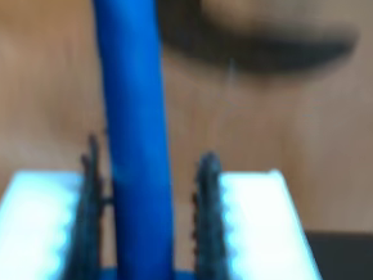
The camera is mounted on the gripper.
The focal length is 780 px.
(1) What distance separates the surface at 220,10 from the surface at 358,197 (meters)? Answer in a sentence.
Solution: The vector from the surface at 220,10 to the surface at 358,197 has a length of 0.065 meters.
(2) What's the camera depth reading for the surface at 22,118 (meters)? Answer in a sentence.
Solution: From the lens, the surface at 22,118 is about 0.220 meters away.
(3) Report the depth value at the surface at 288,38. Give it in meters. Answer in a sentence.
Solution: The depth at the surface at 288,38 is 0.211 meters.
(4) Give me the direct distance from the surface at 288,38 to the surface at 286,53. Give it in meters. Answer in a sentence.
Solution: The vector from the surface at 288,38 to the surface at 286,53 has a length of 0.004 meters.
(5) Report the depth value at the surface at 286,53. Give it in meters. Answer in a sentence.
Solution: The surface at 286,53 sits 0.213 meters from the camera.
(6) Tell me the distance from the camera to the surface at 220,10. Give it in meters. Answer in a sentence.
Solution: The depth at the surface at 220,10 is 0.212 meters.
